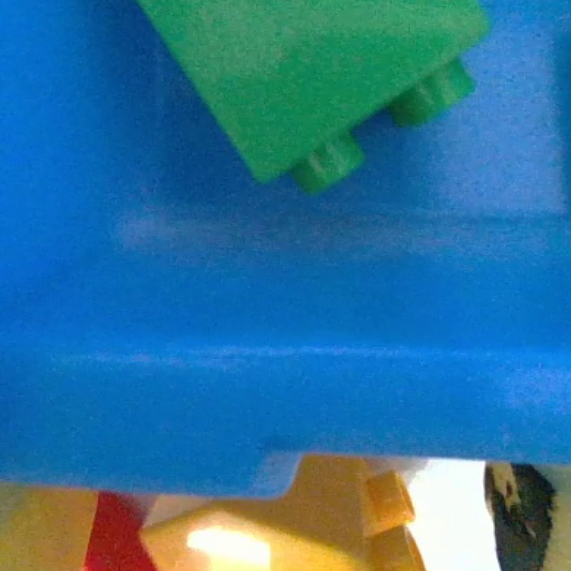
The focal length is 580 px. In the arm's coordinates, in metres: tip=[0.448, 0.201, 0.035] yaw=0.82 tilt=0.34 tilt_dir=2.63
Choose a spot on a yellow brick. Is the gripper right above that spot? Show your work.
Yellow brick: at (280, 538)
Going straight down, the gripper lands at: (289, 463)
Offset right in the picture ~ 0.000 m
Offset up in the picture ~ -0.004 m
Picture right, in the arm's axes = (cos(yaw), sin(yaw)) = (cos(0.82), sin(0.82)) = (0.682, 0.731)
Picture up, in the arm's axes = (-sin(yaw), cos(yaw)) = (-0.731, 0.682)
Move = offset right * picture right + offset up * picture up = 0.000 * (0.682, 0.731) + (-0.004) * (-0.731, 0.682) = (0.003, -0.003) m
New position = tip + move = (0.448, 0.201) + (0.003, -0.003) = (0.451, 0.198) m
Distance to move = sqrt(0.003**2 + (-0.003)**2) = 0.004 m
Lined up (within 0.02 m)? 0.004 < 0.02, so yes
